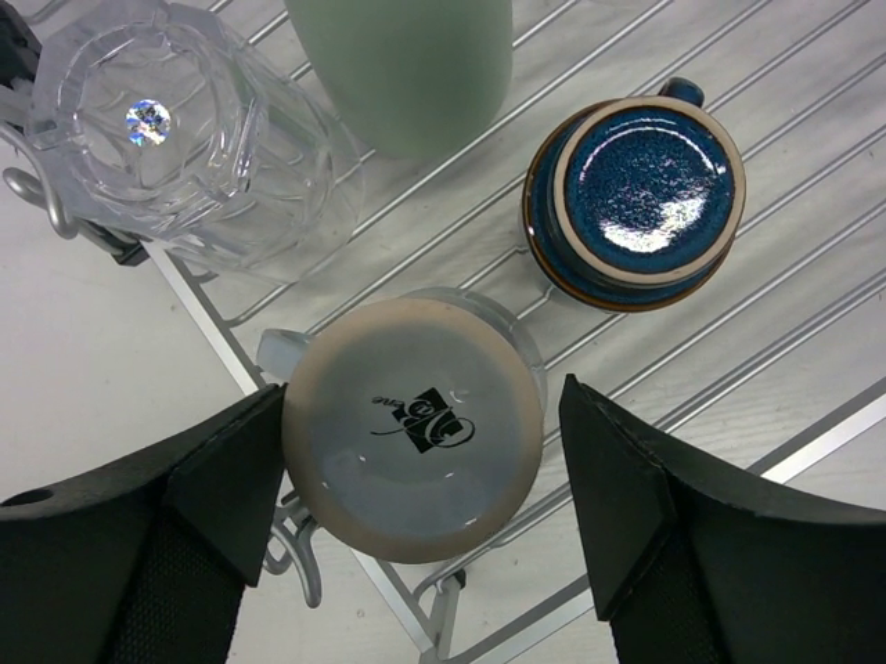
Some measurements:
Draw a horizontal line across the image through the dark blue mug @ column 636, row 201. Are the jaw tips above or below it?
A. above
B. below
B
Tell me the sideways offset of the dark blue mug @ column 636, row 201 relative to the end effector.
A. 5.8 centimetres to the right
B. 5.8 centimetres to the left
A
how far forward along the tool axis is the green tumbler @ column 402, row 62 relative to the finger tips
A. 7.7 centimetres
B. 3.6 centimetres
A
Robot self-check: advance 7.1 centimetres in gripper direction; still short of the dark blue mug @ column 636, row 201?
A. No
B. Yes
A
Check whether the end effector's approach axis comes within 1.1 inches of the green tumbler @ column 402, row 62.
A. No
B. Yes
A
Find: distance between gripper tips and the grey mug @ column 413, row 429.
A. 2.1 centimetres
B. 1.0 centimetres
B
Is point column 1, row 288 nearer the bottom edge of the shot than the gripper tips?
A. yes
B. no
B
